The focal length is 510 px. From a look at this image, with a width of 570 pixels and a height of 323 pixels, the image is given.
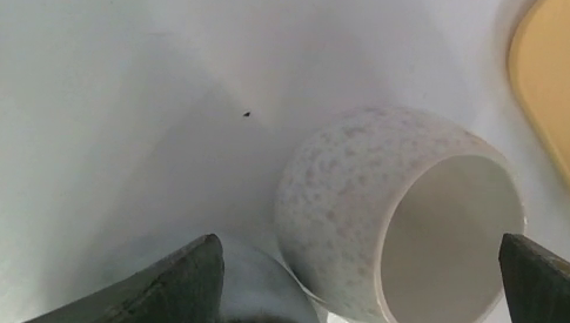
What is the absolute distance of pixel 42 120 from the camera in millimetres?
198

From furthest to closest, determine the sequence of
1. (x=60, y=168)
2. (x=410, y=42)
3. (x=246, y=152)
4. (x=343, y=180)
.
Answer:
1. (x=410, y=42)
2. (x=246, y=152)
3. (x=60, y=168)
4. (x=343, y=180)

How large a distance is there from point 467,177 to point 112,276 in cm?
15.1

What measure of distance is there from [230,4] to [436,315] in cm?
15.1

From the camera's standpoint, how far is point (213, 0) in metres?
0.21

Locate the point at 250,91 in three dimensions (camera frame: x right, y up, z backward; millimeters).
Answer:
(-14, 30, -227)

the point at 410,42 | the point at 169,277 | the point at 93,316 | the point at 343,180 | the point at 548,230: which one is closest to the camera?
the point at 93,316

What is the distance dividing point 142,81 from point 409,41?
5.12 inches

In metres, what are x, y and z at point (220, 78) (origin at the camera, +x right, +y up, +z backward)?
(-0.026, 0.035, -0.220)

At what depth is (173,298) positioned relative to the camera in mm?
113

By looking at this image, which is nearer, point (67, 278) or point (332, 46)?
point (67, 278)

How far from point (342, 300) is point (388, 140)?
6.1cm

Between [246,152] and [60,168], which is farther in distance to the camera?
[246,152]

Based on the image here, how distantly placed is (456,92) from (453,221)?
0.09 metres

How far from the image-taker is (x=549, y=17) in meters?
0.29

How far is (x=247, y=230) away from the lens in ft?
0.78

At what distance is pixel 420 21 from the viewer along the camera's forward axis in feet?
0.83

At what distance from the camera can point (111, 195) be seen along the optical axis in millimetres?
212

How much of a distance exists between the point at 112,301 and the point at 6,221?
0.12 metres

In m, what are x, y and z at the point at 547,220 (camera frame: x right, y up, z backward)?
(0.183, -0.041, -0.328)

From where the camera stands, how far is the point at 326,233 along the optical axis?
0.18 meters

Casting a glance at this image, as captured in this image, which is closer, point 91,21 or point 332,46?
point 91,21

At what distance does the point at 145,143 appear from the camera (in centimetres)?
21.3
